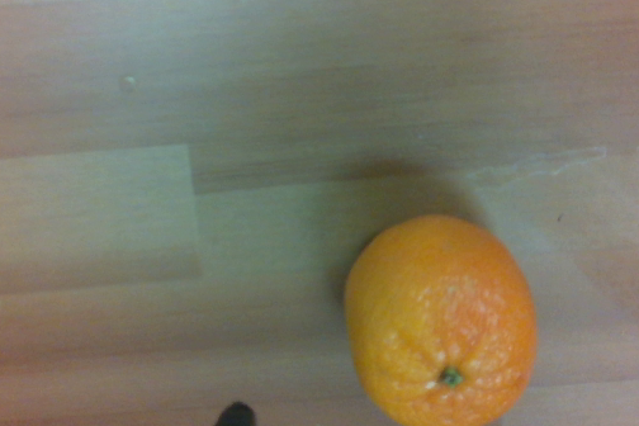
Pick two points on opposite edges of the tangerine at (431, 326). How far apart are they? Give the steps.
True span ≈ 4.5 cm
Edge pixels: (351, 343), (532, 306)
Span in pixels = √((532 - 351)² + (343 - 306)²) = 185 px
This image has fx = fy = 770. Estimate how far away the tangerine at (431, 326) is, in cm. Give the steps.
Distance from the camera = focal length · true span / span in pixels = 770 · 4.5 / 185 = 18.7 cm
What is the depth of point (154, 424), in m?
0.227
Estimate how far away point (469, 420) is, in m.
0.185
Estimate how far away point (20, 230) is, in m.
0.215
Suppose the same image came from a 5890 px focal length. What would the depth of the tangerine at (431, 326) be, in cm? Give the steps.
Distance from the camera = focal length · true span / span in pixels = 5890 · 4.5 / 185 = 143.3 cm
